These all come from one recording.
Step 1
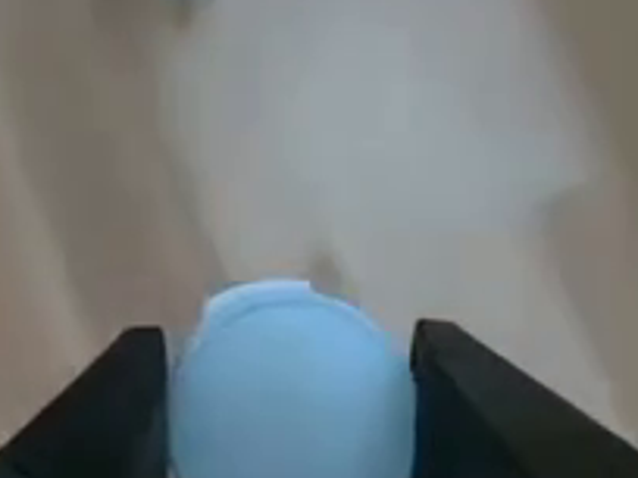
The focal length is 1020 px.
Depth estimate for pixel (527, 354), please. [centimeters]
24.8 cm
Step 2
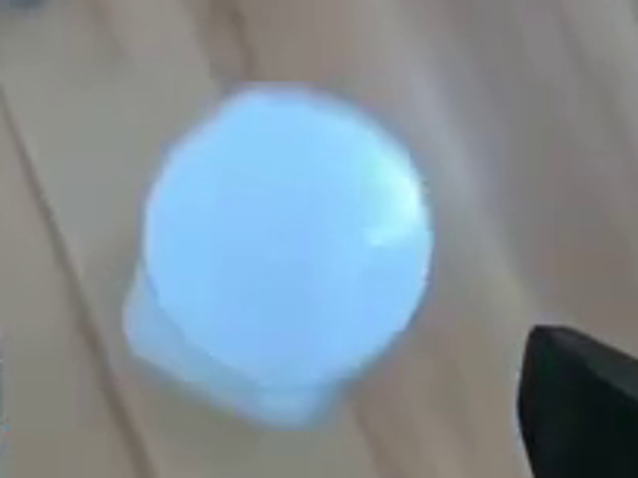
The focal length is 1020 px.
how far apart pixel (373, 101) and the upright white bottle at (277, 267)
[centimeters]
9.7 cm
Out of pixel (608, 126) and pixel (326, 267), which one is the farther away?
pixel (608, 126)
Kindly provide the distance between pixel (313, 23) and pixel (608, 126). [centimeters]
6.8 cm
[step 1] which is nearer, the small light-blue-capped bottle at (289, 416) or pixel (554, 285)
the small light-blue-capped bottle at (289, 416)
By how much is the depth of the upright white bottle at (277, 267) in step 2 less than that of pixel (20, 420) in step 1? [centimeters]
9.4 cm
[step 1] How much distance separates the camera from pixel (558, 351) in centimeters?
24.9 cm
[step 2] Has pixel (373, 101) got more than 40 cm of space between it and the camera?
no
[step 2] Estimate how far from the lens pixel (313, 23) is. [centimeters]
22.7 cm
